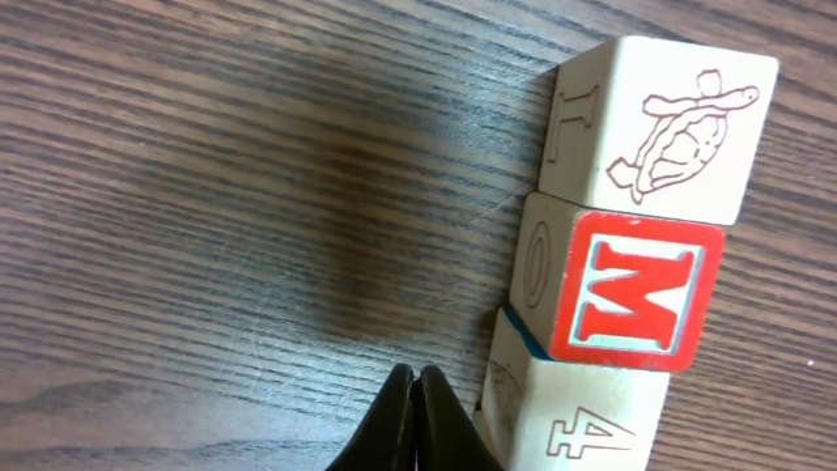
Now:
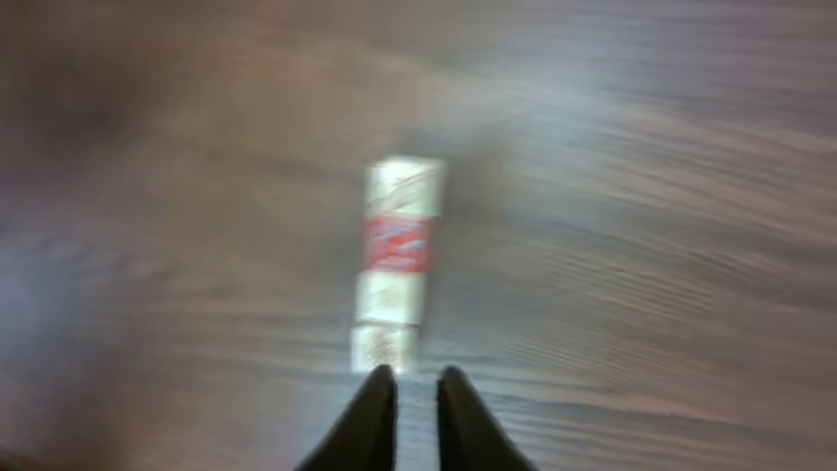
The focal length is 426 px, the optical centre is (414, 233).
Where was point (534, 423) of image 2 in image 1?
out of view
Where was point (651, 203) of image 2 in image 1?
out of view
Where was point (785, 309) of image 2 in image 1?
out of view
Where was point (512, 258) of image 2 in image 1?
[778, 305]
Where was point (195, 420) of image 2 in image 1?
out of view
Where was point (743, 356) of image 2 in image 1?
out of view
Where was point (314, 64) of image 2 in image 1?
out of view
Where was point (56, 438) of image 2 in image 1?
out of view
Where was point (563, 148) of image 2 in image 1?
out of view
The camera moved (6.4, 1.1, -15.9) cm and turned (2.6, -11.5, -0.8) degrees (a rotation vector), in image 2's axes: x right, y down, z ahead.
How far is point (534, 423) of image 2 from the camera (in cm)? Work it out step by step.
Same point in image 1: out of view, so can't triangulate
Depth ≈ 26.6 cm
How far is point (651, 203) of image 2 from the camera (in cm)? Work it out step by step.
Same point in image 1: out of view, so can't triangulate
Depth ≈ 23.5 cm
